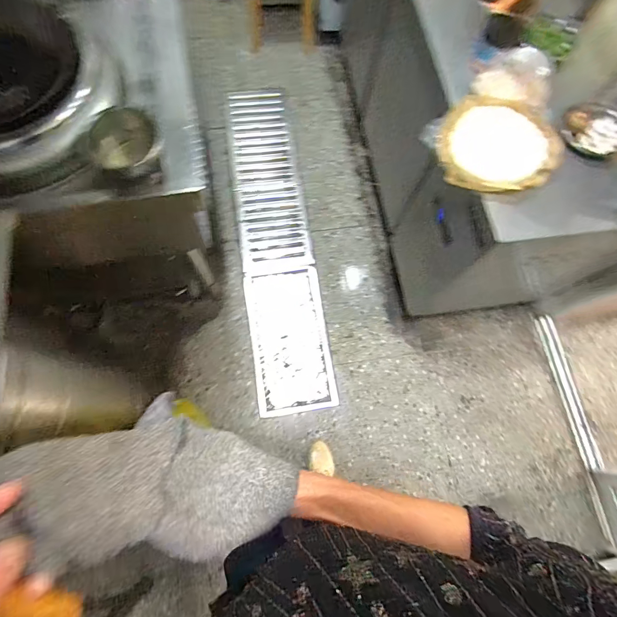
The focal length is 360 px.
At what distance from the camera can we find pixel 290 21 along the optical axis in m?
1.68

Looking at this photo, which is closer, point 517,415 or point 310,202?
point 517,415

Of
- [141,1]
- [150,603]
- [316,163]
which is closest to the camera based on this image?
[141,1]

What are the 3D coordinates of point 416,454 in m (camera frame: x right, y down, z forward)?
(0.379, 0.510, 1.275)

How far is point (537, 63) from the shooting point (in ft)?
2.46

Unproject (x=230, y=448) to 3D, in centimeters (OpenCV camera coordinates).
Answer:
(-7.3, 13.1, 34.1)

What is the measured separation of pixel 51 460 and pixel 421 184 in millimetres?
1095

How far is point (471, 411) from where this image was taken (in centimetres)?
131.3

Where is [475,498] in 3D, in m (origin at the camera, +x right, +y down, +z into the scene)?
(0.563, 0.643, 1.231)

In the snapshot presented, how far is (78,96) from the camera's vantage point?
2.554 ft

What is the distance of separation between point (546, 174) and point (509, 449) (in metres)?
0.96

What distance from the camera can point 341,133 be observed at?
164.9cm

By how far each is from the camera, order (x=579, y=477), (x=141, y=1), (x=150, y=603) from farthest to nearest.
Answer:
(x=579, y=477) → (x=150, y=603) → (x=141, y=1)

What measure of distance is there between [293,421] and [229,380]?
0.28 metres

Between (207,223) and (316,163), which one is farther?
(316,163)

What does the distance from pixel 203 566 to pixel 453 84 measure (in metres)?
1.55

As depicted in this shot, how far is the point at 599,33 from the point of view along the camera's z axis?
880 mm

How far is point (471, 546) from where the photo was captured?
1.109 ft

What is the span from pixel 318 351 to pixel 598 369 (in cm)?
111.4

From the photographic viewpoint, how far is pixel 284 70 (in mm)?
1653

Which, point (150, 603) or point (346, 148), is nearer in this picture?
point (150, 603)

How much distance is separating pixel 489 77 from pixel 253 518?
3.153 feet

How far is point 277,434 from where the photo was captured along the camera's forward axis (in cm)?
127.9
